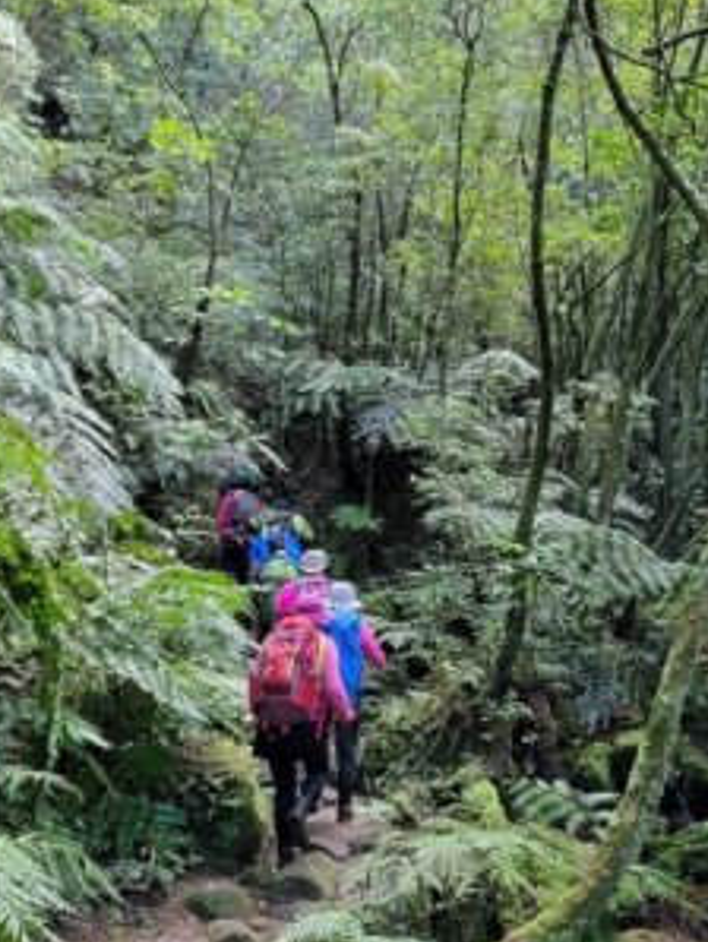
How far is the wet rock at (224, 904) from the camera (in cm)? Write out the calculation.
Edges: (181, 900), (256, 901)
True size ≈ 37.6 cm
Size in pixels = √((256 − 181)² + (901 − 900)²) = 75 px
Focal length ≈ 1180 px
Distance from the camera = focal length × true size / size in pixels = 1180 × 37.6 / 75 = 591.6 cm
